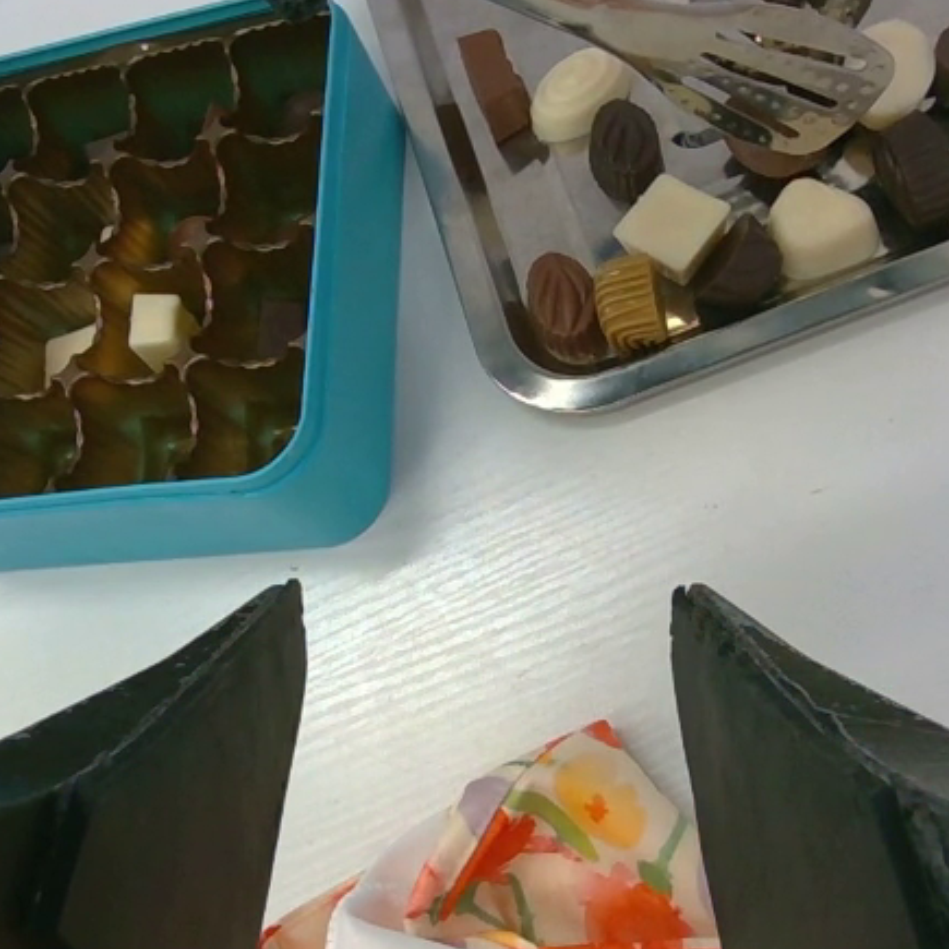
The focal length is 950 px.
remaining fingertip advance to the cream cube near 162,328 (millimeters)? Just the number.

162

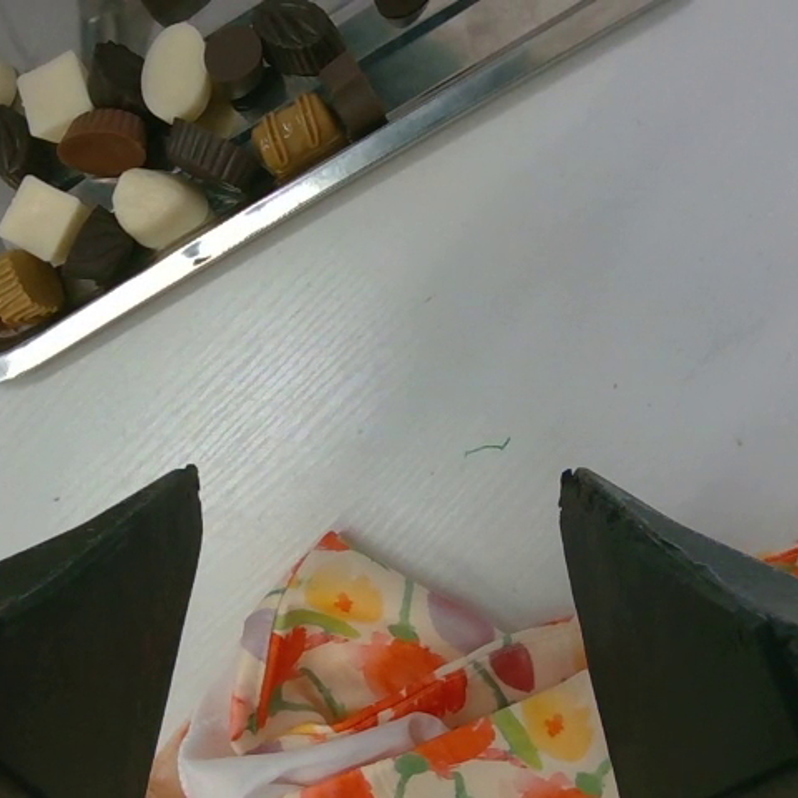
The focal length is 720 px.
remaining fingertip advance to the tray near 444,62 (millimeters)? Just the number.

190

